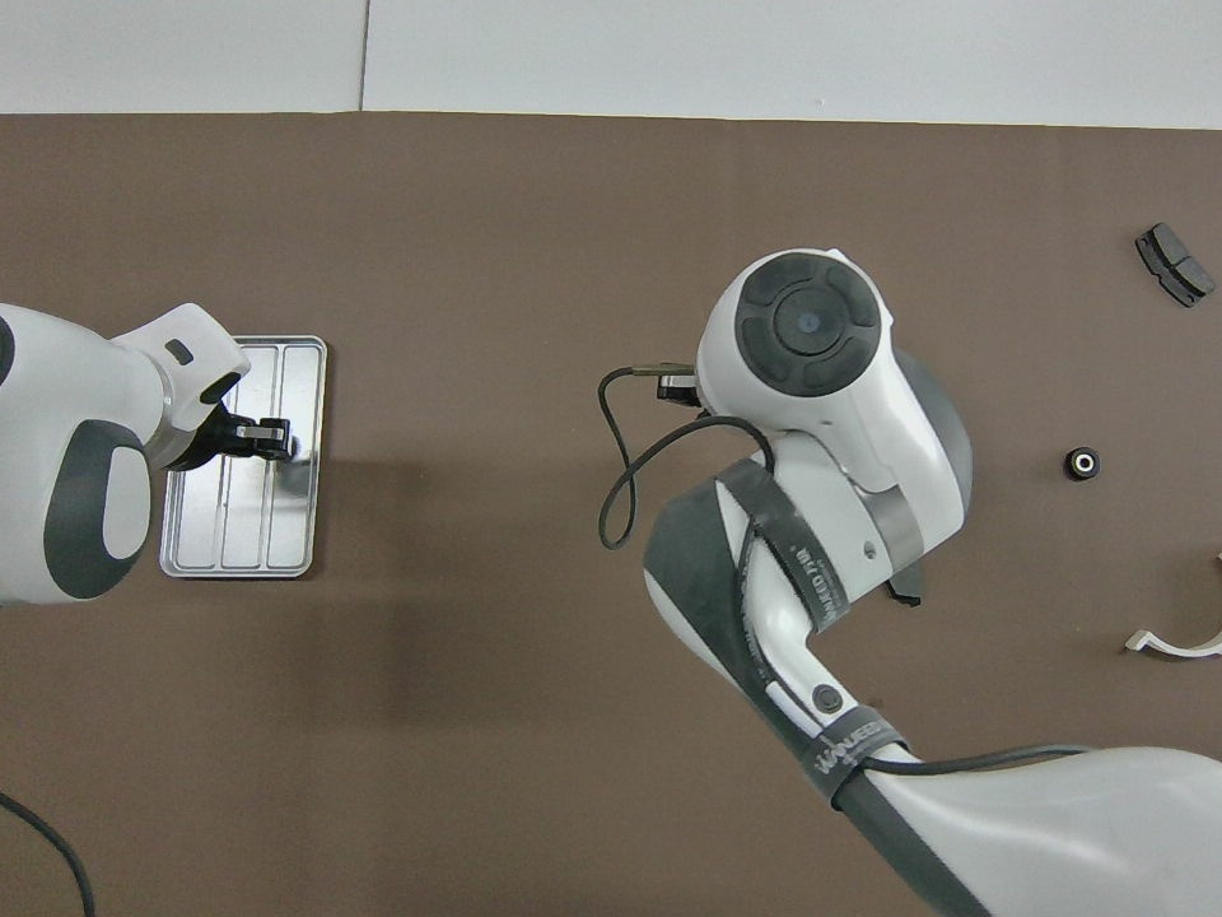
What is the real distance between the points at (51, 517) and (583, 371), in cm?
47.4
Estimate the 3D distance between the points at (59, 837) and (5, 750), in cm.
9.6
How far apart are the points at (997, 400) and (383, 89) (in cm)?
72.6
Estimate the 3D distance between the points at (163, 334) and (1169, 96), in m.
0.987
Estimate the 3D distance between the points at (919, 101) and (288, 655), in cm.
86.0
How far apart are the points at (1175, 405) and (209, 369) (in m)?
0.874
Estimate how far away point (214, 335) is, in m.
0.642
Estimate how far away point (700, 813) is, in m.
0.832
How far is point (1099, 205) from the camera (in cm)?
92.5
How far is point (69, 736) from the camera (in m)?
0.827
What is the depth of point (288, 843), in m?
0.817
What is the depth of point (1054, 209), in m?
0.924
